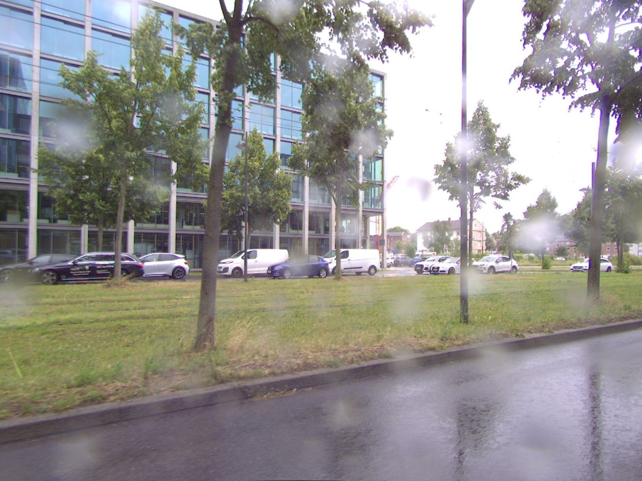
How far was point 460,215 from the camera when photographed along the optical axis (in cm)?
758

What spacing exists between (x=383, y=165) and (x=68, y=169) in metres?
37.6

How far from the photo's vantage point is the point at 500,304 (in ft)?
33.2

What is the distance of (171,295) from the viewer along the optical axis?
34.9 feet

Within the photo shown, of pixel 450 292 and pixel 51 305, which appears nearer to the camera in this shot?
pixel 51 305

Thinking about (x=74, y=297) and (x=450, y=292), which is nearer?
(x=74, y=297)

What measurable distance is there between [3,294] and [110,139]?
652 centimetres

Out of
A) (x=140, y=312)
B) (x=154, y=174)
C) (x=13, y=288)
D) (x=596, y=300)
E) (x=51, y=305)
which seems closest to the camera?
(x=140, y=312)

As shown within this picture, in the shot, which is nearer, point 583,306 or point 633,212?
point 583,306

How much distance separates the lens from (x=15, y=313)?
7.35 metres

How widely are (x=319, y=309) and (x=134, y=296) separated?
17.8 feet

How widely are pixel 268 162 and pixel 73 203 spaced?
43.4 ft

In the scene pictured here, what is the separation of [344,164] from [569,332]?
574 inches

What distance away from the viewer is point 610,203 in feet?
112

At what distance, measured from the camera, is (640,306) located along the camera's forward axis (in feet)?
30.9

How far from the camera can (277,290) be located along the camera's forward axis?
1277 cm

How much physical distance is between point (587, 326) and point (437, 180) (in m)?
18.3

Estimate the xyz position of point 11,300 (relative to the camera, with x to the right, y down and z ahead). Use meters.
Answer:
(-7.44, 1.39, 9.11)

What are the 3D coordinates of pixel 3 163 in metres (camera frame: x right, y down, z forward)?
(-25.66, -6.00, 30.65)

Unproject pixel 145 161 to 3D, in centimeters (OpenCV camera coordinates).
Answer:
(-664, -288, 1464)

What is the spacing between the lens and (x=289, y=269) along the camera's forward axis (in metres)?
24.0

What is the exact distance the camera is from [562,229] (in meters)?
59.2

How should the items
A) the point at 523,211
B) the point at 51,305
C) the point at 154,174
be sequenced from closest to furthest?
the point at 51,305 → the point at 154,174 → the point at 523,211
